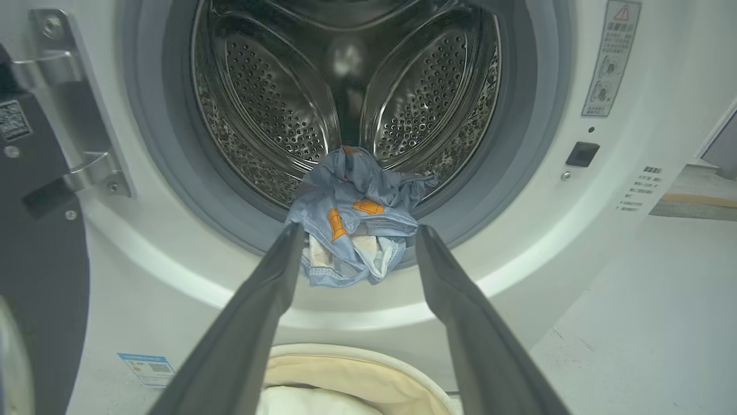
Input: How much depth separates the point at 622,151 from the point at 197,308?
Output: ~8.4cm
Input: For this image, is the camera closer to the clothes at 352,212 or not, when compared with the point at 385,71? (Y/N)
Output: Y
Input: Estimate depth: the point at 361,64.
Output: ~52.1cm
